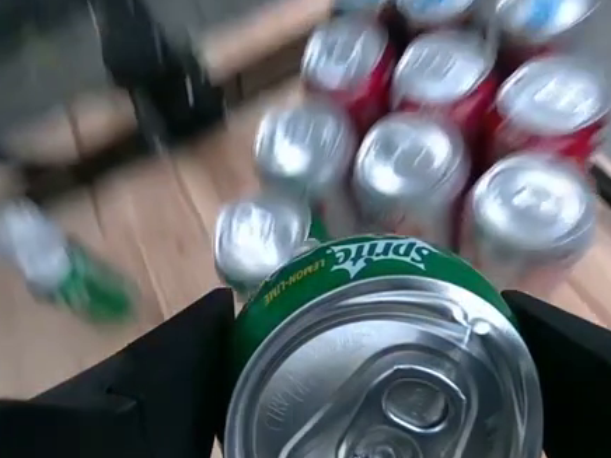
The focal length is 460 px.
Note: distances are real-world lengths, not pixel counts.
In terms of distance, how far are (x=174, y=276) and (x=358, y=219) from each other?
0.359 meters

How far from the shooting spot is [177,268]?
1.904ft

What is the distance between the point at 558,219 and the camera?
0.209 m

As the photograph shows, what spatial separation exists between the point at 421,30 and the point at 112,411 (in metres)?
0.300

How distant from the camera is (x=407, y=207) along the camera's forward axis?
0.786 ft

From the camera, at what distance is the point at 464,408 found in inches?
2.97

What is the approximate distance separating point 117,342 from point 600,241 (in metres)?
0.556

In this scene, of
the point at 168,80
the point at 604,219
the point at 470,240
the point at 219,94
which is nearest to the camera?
the point at 470,240

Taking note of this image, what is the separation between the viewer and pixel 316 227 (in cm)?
25.6

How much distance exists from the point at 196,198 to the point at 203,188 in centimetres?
1.7

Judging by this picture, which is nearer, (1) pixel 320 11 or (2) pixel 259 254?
(2) pixel 259 254

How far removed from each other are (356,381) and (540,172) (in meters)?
0.186

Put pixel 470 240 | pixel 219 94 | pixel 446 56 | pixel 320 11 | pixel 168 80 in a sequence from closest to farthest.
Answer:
1. pixel 470 240
2. pixel 446 56
3. pixel 168 80
4. pixel 219 94
5. pixel 320 11

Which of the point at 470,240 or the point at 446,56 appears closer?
the point at 470,240

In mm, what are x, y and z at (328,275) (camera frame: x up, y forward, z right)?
(-8, 83, 4)

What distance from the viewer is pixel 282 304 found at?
83 millimetres

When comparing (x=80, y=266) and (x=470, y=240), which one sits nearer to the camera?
(x=470, y=240)

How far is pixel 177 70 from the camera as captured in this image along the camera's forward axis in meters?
0.607

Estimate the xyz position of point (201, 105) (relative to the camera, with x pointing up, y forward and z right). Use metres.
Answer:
(0.176, 0.660, -0.148)

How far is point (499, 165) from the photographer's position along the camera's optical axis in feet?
0.746

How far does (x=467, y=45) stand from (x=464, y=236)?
12.1 cm

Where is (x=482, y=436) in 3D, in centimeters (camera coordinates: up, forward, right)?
(-3.6, 7.6, 3.0)

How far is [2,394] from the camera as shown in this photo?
0.554 metres
